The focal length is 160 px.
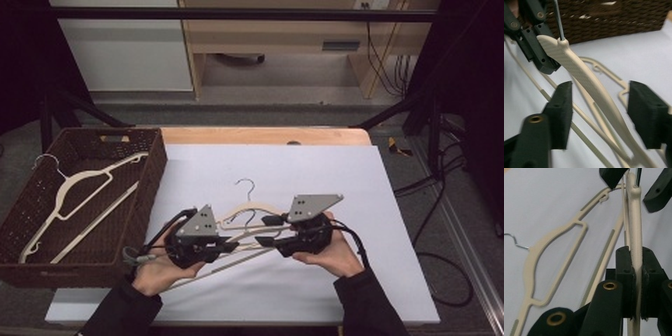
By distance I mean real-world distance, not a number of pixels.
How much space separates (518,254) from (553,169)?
0.24m

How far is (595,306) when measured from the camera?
62 millimetres

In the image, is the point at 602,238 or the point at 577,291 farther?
the point at 602,238

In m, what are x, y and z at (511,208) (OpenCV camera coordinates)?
(-0.150, -0.088, 0.358)

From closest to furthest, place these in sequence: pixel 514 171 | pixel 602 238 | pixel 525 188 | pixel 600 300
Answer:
pixel 600 300
pixel 602 238
pixel 525 188
pixel 514 171

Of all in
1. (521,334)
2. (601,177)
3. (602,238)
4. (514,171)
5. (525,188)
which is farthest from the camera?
(514,171)

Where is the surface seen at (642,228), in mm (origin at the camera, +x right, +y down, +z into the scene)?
(95, -42, 278)

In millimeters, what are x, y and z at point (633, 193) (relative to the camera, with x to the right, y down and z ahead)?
(23, -30, 81)

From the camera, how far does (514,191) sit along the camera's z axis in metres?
0.39

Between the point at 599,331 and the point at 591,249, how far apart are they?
223 millimetres

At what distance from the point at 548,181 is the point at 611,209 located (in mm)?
172

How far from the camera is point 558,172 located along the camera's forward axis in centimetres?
40.6

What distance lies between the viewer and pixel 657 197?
10.3 cm

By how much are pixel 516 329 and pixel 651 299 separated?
8.06 inches

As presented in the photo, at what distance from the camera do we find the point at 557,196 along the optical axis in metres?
0.36

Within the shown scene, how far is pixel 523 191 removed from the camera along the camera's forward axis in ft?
1.26

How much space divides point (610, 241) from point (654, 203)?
16.5 cm

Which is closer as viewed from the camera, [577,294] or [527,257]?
[577,294]

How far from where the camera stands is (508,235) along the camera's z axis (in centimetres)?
31.9

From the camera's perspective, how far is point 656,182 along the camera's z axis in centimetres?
10.6

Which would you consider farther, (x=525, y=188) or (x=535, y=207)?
(x=525, y=188)

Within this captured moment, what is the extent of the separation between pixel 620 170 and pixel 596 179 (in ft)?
0.83

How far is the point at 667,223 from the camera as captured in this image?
27.3 centimetres
